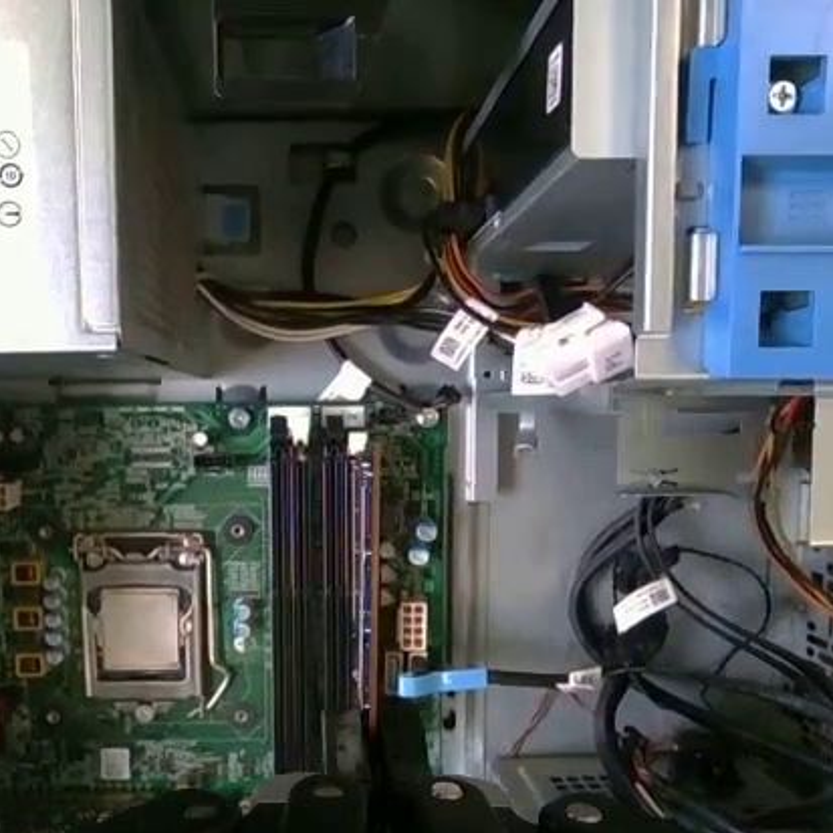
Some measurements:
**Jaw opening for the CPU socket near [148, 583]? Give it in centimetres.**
I'd say 4.9 cm.

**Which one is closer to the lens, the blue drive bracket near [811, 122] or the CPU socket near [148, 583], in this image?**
The blue drive bracket is nearer the lens.

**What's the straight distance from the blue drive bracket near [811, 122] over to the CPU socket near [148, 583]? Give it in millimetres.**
About 248 mm.

